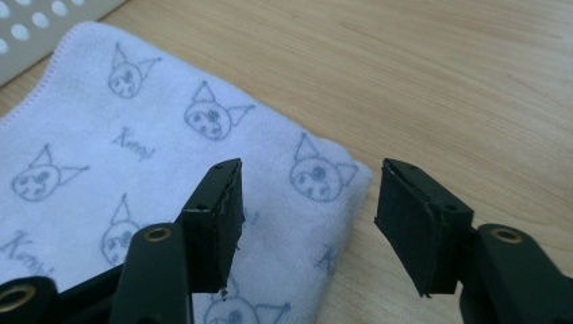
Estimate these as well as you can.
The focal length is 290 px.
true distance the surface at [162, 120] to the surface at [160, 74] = 2.3 cm
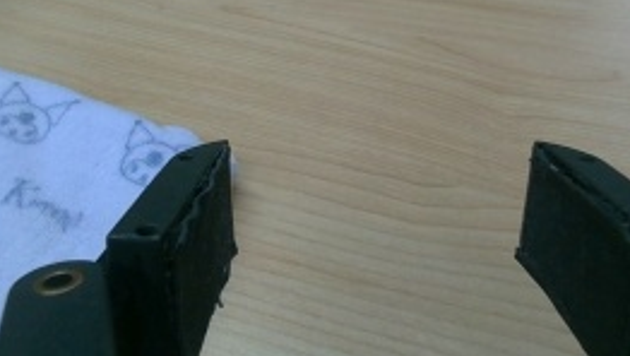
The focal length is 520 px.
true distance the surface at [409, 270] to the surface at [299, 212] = 4.6 cm
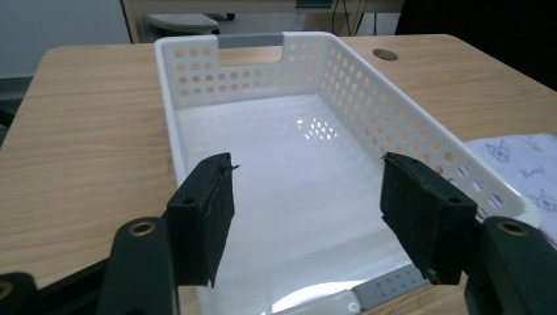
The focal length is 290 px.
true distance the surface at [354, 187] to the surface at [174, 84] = 22.3 cm
